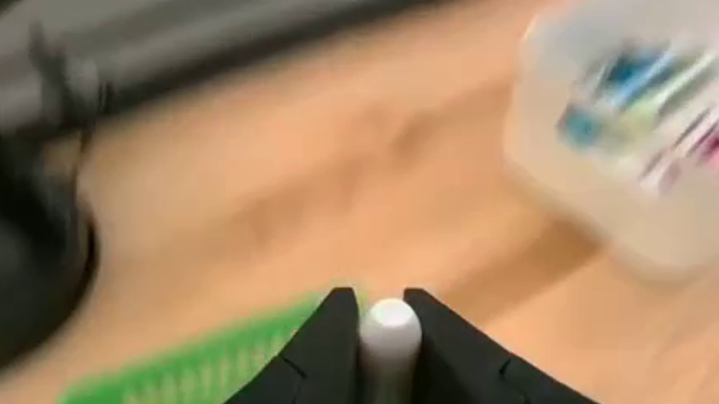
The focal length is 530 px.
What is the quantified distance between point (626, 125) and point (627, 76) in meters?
0.045

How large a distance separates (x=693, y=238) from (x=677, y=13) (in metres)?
0.200

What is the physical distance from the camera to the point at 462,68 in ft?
1.246

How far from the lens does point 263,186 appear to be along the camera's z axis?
305 mm

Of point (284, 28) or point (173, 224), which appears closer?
point (173, 224)

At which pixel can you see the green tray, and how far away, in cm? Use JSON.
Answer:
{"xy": [184, 383], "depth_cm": 19.4}

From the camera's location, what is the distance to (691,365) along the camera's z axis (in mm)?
255

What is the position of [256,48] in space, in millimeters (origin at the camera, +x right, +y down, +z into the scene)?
(-72, -106, 370)

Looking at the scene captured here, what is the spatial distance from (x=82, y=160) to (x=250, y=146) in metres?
0.099

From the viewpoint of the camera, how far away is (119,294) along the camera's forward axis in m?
0.258

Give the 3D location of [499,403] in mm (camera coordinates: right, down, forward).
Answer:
(16, 24, 62)

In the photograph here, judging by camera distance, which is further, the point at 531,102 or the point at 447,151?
the point at 447,151

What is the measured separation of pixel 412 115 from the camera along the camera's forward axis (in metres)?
0.348

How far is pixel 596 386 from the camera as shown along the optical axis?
246 mm

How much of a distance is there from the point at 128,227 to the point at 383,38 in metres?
0.226

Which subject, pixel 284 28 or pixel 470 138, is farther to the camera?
pixel 284 28

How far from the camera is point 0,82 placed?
30.6 cm

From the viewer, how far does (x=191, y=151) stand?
0.318 meters
